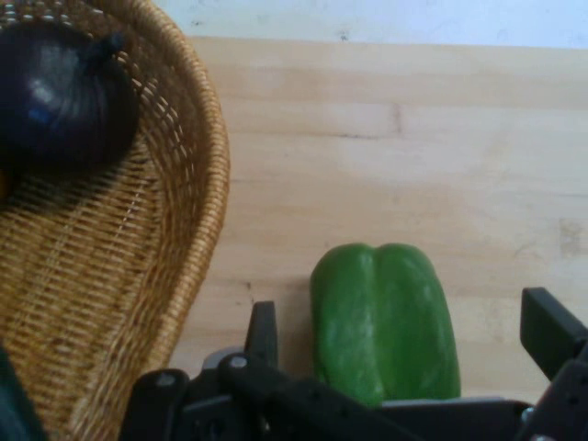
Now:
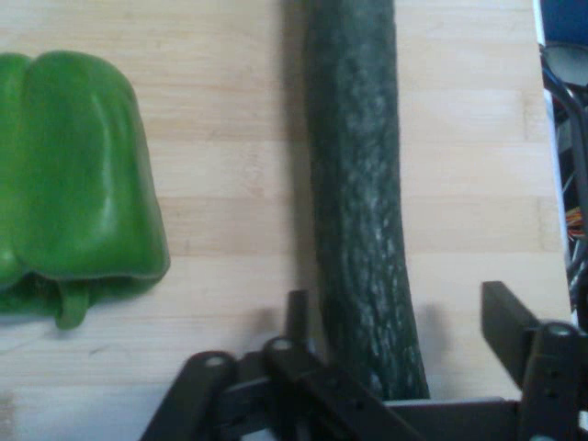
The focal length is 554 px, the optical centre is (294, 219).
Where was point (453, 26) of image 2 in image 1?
out of view
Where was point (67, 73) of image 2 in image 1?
[404, 261]
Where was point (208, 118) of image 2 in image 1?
[456, 279]
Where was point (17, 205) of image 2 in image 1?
[383, 354]
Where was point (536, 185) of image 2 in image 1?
out of view
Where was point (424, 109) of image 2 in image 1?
out of view
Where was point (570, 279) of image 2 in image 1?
out of view
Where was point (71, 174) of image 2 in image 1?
[416, 333]
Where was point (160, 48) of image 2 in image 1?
[418, 224]
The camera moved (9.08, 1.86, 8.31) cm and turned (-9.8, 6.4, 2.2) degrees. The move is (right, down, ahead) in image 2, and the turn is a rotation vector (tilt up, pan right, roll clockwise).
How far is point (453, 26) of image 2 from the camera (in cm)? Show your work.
Same point in image 1: out of view, so can't triangulate
Depth by eye: about 25.3 cm
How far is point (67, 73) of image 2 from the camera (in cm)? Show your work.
Same point in image 1: (404, 261)
Lens distortion: small
Corrected for the turn = (404, 261) rotated by (9.8, -6.4, -2.2) degrees = (341, 163)
Parallax in x = 341 - 67 = 274 px
Pixels from centre = 341 - 294 = 47 px
Depth = (focal length * move right - pixels from centre * move ahead) / parallax = (554 * 9.08 - 47 * 8.31) / 274 = (5030.32 - 390.57) / 274 = 4639.75 / 274 = 16.9 cm
